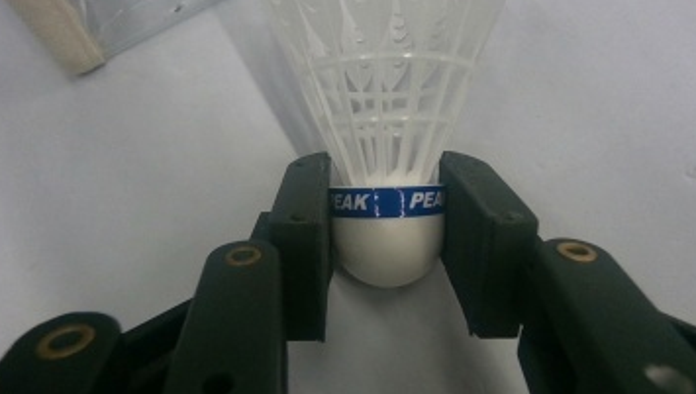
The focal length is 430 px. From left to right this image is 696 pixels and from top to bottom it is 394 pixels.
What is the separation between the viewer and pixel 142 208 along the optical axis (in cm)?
11.2

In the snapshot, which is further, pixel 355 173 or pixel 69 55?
pixel 69 55

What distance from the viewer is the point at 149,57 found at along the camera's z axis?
0.121m

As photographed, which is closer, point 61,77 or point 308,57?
point 308,57

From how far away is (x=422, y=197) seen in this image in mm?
89

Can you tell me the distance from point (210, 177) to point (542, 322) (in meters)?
0.086

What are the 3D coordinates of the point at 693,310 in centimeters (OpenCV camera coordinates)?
(8.6, 2.8, 10.4)

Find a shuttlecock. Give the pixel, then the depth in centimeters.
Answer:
[385, 110], 8.9 centimeters

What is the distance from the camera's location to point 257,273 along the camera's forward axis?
6.7 cm

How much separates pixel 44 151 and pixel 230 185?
5.2 cm

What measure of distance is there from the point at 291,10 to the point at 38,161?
8.2 centimetres

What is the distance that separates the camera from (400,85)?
0.089m

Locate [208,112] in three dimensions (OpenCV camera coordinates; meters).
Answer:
(-0.038, -0.023, 0.118)

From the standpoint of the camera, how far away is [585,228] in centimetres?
10.9

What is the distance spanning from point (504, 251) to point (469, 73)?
4.0 centimetres

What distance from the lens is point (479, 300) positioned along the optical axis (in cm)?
7.7

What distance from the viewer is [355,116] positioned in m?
0.090
